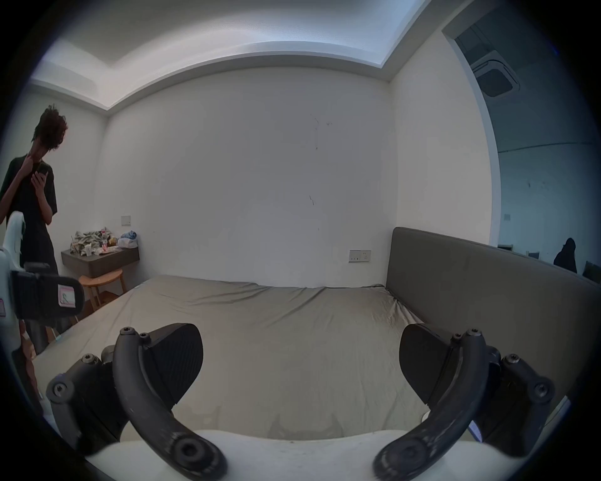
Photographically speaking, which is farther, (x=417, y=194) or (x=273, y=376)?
(x=417, y=194)

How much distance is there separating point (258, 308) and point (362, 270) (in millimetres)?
847

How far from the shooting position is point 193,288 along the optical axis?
3.742 ft

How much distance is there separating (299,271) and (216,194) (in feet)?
2.85

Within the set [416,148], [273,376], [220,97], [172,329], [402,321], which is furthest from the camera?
[220,97]

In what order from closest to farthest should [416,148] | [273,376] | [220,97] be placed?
[273,376], [416,148], [220,97]

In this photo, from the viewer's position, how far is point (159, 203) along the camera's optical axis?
3.942 feet

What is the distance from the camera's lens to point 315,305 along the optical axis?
1079 mm

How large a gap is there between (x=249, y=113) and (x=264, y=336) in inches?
59.18

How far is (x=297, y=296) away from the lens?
1197 millimetres

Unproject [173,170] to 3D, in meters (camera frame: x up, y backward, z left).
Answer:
(0.584, -1.164, 1.063)

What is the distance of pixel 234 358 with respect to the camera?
23.28 inches

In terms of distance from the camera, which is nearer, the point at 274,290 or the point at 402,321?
the point at 402,321

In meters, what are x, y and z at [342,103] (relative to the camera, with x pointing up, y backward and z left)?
(1.102, -1.124, -0.334)

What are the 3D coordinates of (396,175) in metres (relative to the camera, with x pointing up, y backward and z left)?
(0.524, -1.231, -0.765)

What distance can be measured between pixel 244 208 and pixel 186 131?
2.916 feet

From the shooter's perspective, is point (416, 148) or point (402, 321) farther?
point (416, 148)

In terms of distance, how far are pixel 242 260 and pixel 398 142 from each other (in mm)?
1563

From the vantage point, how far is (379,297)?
1.17 metres

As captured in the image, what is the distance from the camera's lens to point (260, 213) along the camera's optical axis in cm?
125.8

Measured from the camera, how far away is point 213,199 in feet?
4.02

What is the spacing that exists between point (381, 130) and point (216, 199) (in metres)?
1.42

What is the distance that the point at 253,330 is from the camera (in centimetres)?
79.1
